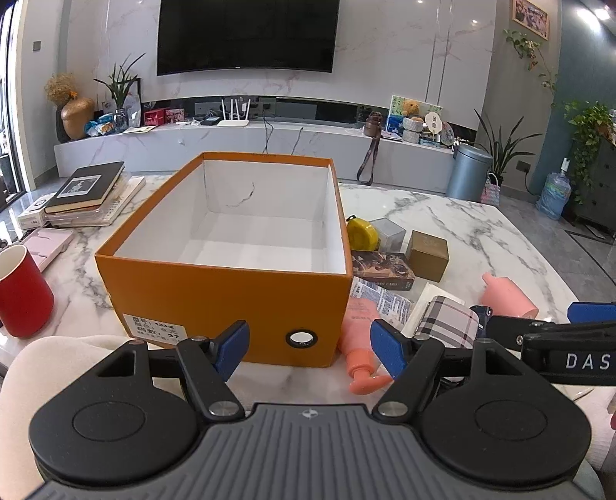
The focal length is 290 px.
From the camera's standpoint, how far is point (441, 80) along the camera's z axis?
162.8 centimetres

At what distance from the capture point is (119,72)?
1.46m

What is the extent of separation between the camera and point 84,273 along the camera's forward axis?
33.4 cm

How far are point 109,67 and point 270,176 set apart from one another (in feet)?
7.19

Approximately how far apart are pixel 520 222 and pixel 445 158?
768 millimetres

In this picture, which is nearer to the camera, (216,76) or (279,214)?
(279,214)

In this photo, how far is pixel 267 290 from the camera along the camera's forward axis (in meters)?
0.21

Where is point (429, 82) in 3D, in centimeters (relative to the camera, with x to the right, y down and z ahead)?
(85.4, -124.5, 164.4)

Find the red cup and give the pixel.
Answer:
(21, 292)

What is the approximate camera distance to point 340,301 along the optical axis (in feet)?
0.70

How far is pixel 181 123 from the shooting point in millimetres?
1716

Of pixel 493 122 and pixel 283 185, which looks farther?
pixel 493 122

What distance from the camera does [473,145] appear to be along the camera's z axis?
1887mm

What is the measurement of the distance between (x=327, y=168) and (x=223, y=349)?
392 mm

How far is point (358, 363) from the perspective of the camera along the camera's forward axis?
0.807ft

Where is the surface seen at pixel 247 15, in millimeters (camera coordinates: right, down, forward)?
(-390, -1533, 1306)

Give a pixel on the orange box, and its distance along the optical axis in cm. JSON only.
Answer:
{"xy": [223, 292], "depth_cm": 21.1}

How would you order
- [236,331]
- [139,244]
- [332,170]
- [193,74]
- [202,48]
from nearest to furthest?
[236,331] < [139,244] < [332,170] < [202,48] < [193,74]

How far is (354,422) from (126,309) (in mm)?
250
